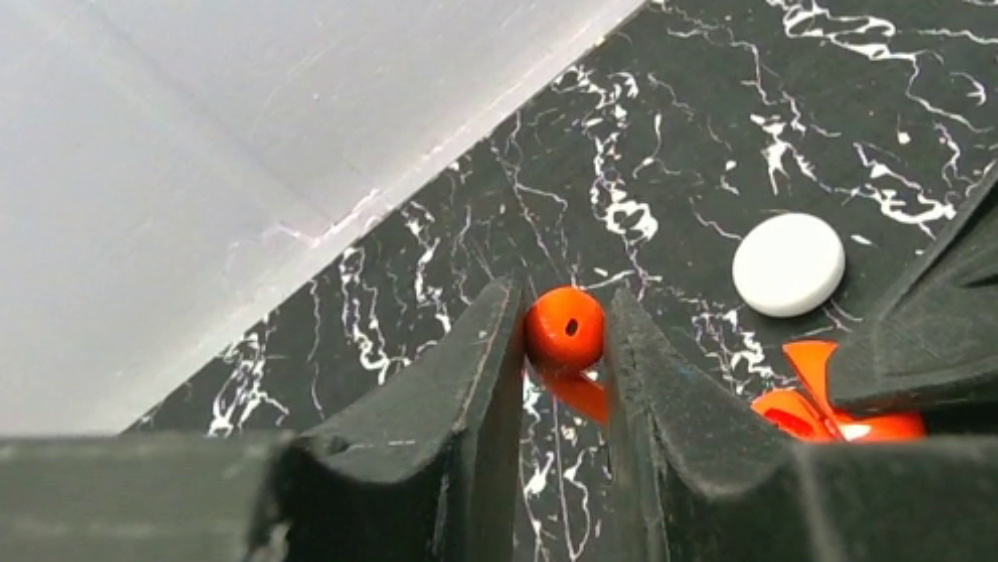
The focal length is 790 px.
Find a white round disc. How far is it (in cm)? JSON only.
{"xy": [791, 262], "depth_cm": 34.4}
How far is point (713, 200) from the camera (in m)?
0.42
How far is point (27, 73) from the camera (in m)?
0.50
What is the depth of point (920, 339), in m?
0.16
